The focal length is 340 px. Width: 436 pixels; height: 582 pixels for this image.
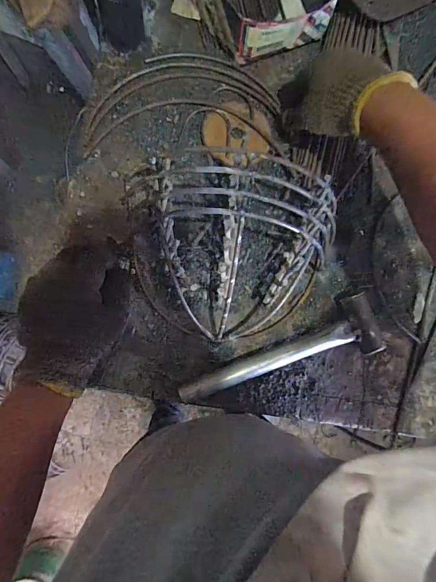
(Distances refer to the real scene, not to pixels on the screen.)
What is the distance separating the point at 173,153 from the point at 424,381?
1.378ft

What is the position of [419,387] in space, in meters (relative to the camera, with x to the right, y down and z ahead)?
(0.246, 0.117, 0.419)

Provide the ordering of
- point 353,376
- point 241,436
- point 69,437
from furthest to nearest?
1. point 69,437
2. point 353,376
3. point 241,436

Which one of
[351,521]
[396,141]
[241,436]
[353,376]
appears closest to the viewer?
[351,521]

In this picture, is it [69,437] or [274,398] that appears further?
[69,437]

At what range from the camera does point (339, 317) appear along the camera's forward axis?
1.381 feet

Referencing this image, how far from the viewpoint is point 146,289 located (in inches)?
15.82

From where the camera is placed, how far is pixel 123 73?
441 millimetres

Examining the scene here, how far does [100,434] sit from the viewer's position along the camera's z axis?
1.211m

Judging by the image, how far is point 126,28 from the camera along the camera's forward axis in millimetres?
430

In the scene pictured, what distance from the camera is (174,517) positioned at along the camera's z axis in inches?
9.41

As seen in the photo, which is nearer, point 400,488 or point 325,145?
point 400,488

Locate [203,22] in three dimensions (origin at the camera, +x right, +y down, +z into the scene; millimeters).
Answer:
(-19, -351, 450)

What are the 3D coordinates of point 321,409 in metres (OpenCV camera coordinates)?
(0.122, 0.139, 0.406)

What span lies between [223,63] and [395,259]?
341mm

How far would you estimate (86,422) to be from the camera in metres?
1.197

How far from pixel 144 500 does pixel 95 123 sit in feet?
1.350

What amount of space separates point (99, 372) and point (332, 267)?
30.4cm

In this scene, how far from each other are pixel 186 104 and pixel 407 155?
0.918 ft

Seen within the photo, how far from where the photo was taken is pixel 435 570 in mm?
163

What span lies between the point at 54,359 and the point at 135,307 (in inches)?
4.11

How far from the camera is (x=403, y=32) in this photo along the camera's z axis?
0.463 m

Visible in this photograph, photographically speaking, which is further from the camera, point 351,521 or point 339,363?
point 339,363
